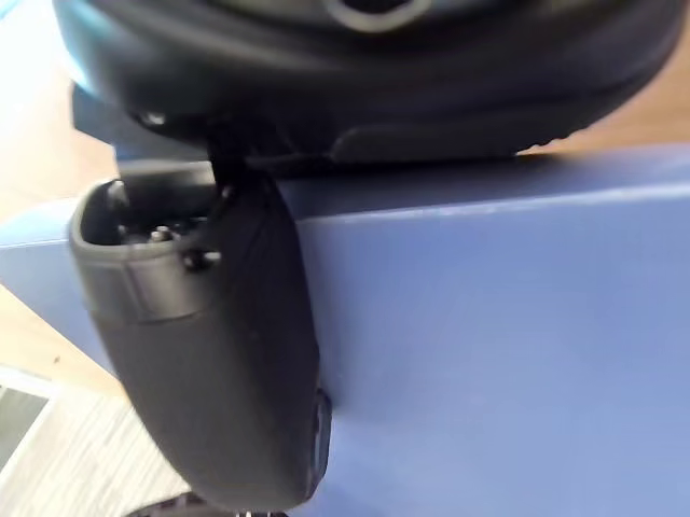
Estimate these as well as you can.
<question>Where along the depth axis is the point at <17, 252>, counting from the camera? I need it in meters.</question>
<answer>0.097 m</answer>
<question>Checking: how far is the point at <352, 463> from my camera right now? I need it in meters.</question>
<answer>0.115 m</answer>
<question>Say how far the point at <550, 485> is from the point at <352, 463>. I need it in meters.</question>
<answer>0.064 m</answer>
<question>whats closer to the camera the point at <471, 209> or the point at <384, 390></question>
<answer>the point at <471, 209></answer>
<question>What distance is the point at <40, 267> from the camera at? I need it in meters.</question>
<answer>0.098 m</answer>
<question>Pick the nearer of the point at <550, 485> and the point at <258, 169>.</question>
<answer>the point at <258, 169></answer>
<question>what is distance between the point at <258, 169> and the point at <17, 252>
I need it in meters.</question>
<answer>0.091 m</answer>
